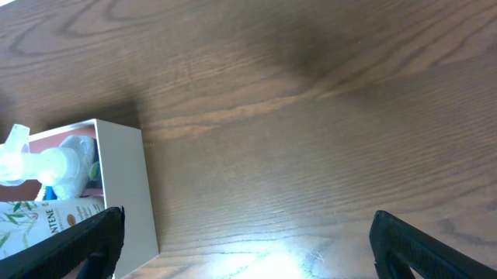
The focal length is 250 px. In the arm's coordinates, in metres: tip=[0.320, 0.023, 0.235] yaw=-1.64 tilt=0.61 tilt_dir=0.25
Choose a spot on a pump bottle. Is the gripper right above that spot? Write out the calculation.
Pump bottle: pixel (39, 162)
Where the gripper would land: (286, 192)
Error right in the image ~ -0.225 m
Error up in the image ~ 0.031 m
Image right, in the arm's axes = (cos(yaw), sin(yaw)) = (cos(-1.64), sin(-1.64)) = (-0.069, -0.998)
Image up, in the arm's axes = (-sin(yaw), cos(yaw)) = (0.998, -0.069)
Move = error right * image right + error up * image up = -0.225 * (-0.069, -0.998) + 0.031 * (0.998, -0.069) = (0.046, 0.222) m
Goal = tip + move = (0.320, 0.023) + (0.046, 0.222) = (0.366, 0.245) m
Distance to move = sqrt(0.046**2 + 0.222**2) = 0.227 m
Lined up (within 0.02 m)? 0.227 >= 0.02, so no
